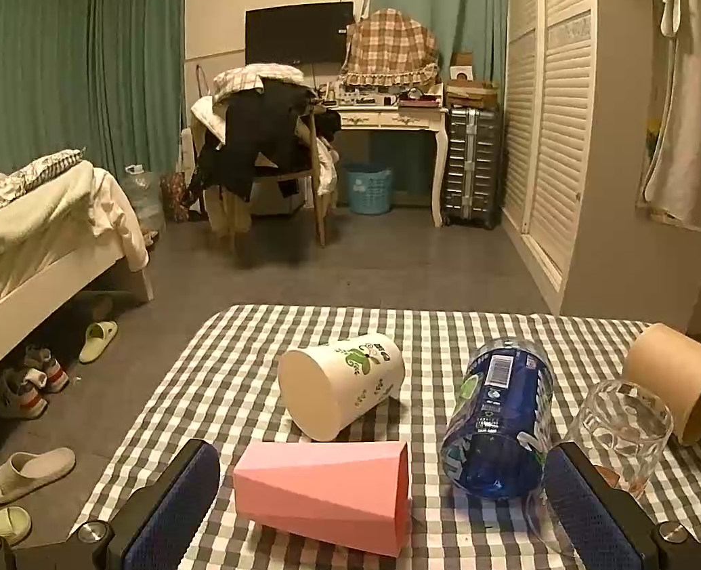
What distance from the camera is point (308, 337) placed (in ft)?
1.410

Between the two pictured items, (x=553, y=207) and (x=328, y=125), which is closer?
(x=553, y=207)

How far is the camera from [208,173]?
183.7 cm

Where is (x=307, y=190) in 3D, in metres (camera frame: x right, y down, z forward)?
(-0.272, -0.598, 2.582)

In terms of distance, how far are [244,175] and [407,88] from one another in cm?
126.4

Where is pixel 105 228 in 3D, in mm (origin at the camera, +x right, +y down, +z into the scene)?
(-892, -226, 1325)

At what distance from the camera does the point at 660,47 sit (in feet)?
2.936

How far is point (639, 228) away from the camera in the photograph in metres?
1.163

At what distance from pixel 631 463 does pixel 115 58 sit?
3.956 metres

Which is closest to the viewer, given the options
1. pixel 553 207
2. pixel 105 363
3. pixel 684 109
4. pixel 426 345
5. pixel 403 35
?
pixel 426 345

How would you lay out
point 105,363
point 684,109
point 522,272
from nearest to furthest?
point 684,109 → point 105,363 → point 522,272

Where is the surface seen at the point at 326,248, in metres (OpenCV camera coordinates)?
(-0.124, -0.190, 2.165)

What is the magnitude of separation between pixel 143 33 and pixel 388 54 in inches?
80.95

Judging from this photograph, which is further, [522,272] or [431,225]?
[431,225]

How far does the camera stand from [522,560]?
193 mm

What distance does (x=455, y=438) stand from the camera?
0.766ft

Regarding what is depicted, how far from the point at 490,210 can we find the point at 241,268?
146.0 centimetres

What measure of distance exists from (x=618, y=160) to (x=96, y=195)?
175.6 cm

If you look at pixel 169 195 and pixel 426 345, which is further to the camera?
pixel 169 195

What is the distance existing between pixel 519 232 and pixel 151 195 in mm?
2299

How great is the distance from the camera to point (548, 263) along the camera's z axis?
1.624 metres

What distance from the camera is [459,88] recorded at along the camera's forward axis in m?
2.126

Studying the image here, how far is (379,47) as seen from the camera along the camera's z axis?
233.5 centimetres
